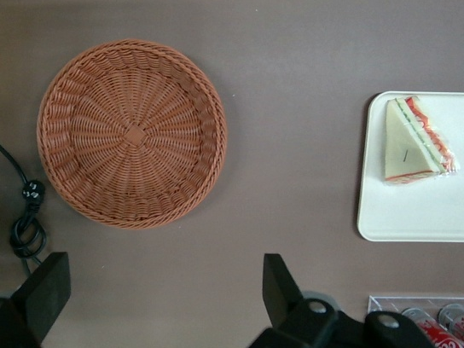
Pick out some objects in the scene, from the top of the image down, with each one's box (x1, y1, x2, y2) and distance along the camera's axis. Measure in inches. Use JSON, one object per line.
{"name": "round wicker basket", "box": [37, 39, 227, 229], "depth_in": 21.6}
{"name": "white rectangular plate", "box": [357, 91, 464, 242], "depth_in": 23.2}
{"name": "wrapped sandwich", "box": [385, 96, 458, 184], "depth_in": 20.4}

